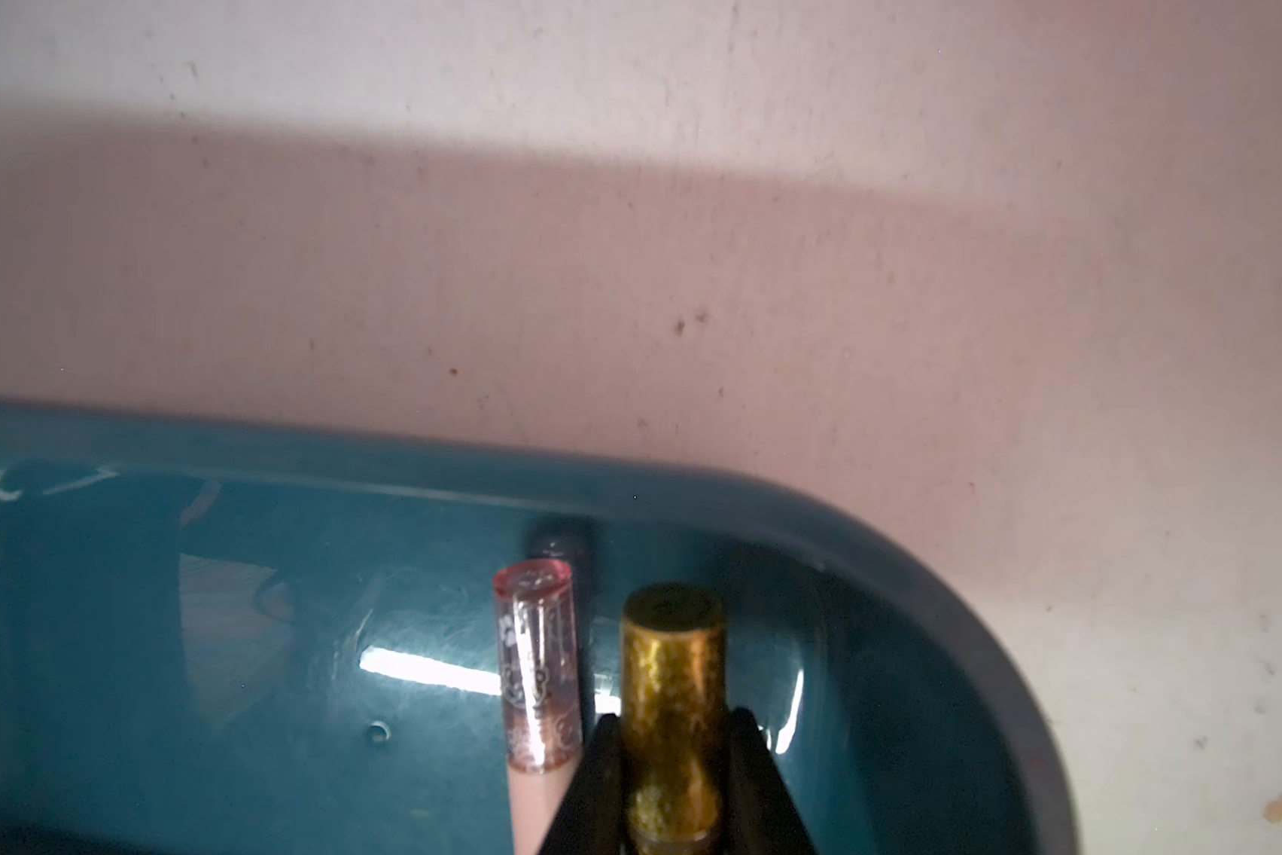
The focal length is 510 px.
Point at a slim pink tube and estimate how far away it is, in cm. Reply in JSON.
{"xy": [532, 594], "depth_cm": 10.9}
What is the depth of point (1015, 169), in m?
0.11
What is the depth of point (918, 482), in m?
0.12
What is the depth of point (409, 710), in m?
0.13
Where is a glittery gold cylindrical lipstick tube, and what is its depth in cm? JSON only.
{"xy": [672, 626], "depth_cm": 8.3}
